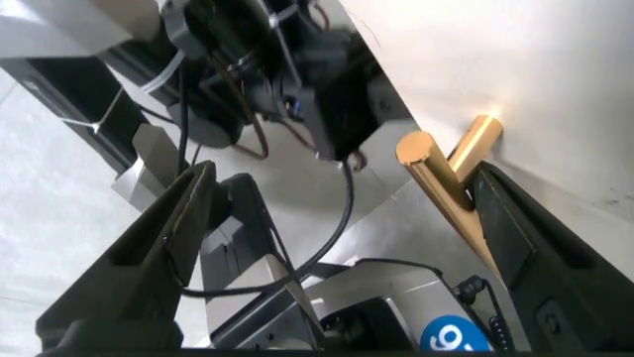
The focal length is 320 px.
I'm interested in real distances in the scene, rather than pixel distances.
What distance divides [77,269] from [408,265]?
747 millimetres

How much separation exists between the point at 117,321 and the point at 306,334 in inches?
15.04

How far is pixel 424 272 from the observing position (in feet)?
1.888

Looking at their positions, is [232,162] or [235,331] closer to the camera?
[235,331]

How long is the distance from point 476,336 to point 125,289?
54.4 cm

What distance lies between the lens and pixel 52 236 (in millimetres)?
668

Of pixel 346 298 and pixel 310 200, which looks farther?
pixel 310 200

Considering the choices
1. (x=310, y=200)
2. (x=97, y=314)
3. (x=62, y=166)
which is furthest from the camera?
(x=310, y=200)

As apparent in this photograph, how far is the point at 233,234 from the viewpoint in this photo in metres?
0.541

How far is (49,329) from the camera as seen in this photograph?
0.225 feet

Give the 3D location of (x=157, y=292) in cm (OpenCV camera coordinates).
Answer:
(-4.4, 3.1, 8.9)

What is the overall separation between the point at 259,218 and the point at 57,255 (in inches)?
20.20

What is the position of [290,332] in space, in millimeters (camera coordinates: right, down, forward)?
(-34, 205, 427)

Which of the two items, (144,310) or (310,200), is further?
(310,200)

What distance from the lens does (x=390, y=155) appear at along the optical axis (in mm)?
810

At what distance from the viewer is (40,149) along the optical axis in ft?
1.835

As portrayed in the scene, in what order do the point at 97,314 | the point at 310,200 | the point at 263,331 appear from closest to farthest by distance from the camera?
the point at 97,314, the point at 263,331, the point at 310,200

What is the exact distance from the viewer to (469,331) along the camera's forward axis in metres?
0.495

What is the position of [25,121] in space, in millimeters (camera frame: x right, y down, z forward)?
(-479, -94, 527)

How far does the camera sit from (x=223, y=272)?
52.1 centimetres

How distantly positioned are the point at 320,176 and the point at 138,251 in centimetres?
72.3

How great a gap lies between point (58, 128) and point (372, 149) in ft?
2.076

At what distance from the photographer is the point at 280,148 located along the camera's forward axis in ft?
2.357
